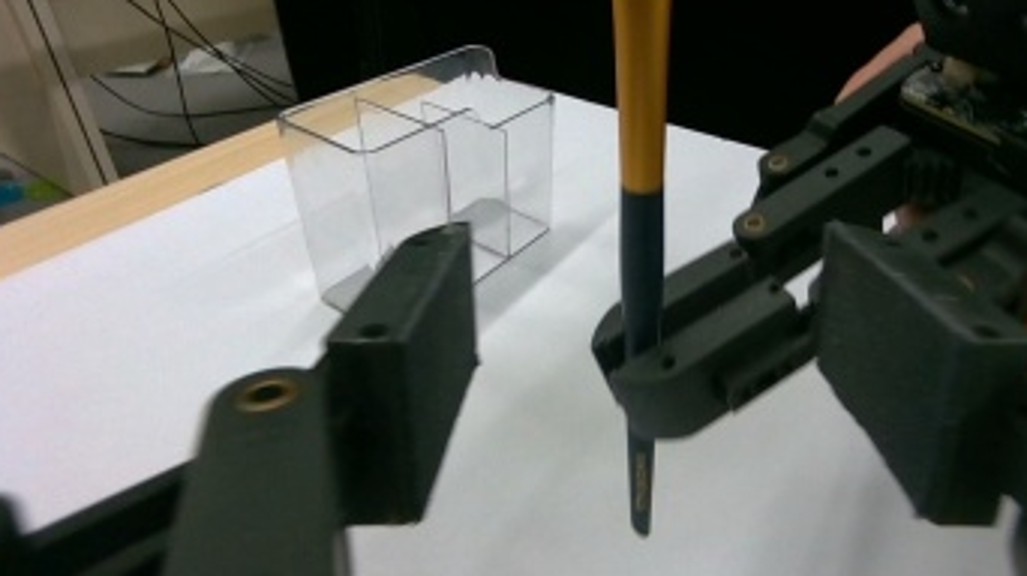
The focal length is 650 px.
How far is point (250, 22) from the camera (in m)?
1.54
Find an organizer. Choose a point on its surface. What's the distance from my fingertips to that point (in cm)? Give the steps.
Where the fingertips would meet: pixel (649, 267), depth ≈ 11.4 cm
Organizer: pixel (415, 148), depth ≈ 27.3 cm
Forward = object depth − fingertip depth = 27.3 − 11.4 = 15.9 cm
Right of the fingertips ≈ -8.4 cm
Down from the fingertips ≈ -4.0 cm
Distance = √(forward² + right² + down²) = √(15.9² + (-8.4)² + (-4.0)²) = 18.4 cm
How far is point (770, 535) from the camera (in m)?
0.24
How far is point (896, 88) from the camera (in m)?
0.16
